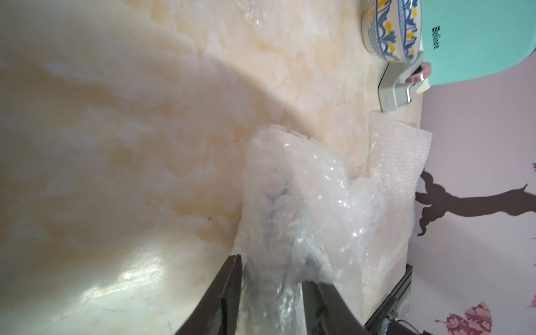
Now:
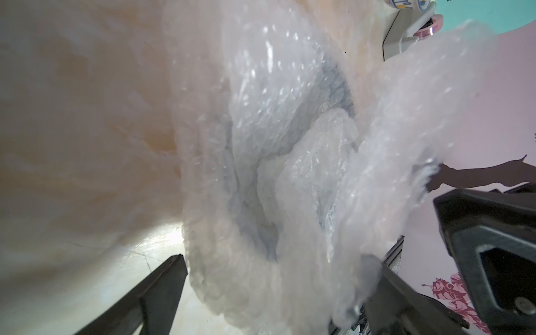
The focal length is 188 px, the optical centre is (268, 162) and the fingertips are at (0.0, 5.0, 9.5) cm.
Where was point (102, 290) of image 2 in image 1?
out of view
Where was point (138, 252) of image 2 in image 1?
[161, 311]
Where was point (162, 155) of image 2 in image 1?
[185, 219]
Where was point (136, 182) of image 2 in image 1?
[164, 246]
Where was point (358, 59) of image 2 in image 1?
[356, 105]
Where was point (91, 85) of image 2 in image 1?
[133, 170]
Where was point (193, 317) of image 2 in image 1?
out of view
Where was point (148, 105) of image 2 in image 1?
[177, 178]
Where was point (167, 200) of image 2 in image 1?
[188, 260]
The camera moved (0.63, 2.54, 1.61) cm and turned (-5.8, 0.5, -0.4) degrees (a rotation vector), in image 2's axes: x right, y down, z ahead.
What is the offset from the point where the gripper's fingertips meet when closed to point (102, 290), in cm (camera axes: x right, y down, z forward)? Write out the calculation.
In image 1: out of view, so can't triangulate
Estimated depth ≈ 9.7 cm
Right of the camera ≈ -8.6 cm
Down from the camera ≈ 6.3 cm
Offset = (right, down, depth) - fingertips = (-8.6, 6.3, 9.7) - (0.0, 5.0, 9.5) = (-8.6, 1.3, 0.2) cm
Between the fingers? no
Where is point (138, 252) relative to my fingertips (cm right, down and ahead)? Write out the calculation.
In image 1: (161, 311)
Lens distortion: small, but non-square pixels can throw off triangulation
Estimated depth ≈ 10.6 cm
Right of the camera ≈ -7.4 cm
Down from the camera ≈ 4.8 cm
Offset = (right, down, depth) - fingertips = (-7.4, 4.8, 10.6) - (0.0, 5.0, 9.5) = (-7.4, -0.2, 1.1) cm
Between the fingers? no
